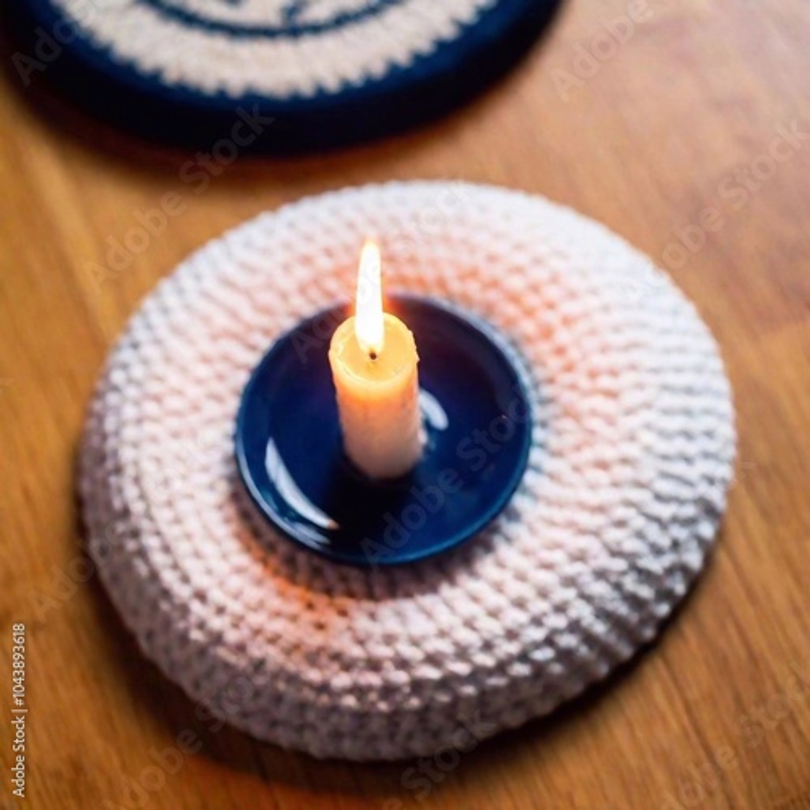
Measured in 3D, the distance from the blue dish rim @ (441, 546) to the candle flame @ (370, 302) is 81 mm.
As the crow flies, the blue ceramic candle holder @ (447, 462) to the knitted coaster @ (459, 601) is 50 mm.
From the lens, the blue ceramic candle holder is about 535 mm away.
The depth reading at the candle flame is 473 mm.
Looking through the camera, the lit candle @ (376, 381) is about 481 mm away.
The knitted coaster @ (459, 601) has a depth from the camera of 506 mm.
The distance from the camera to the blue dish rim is 506 mm.
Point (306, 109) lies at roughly 615 mm from the camera.
